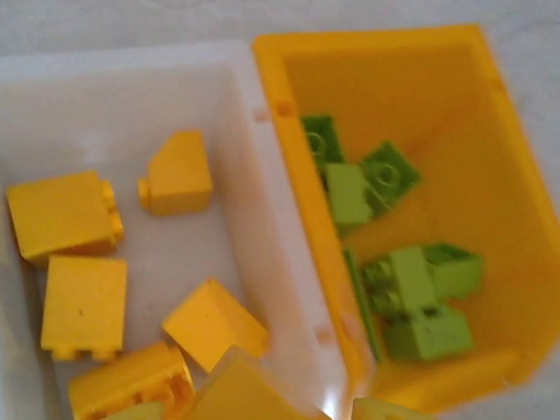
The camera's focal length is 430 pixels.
Would the yellow brick at pixel (175, 188) make it through a 5 cm-wide passage? Reply YES or NO.

YES

depth from camera for the yellow brick at pixel (175, 188)

20.1 cm

Given the white bin and the green brick at pixel (456, 270), return the one closer to the camera.

the white bin

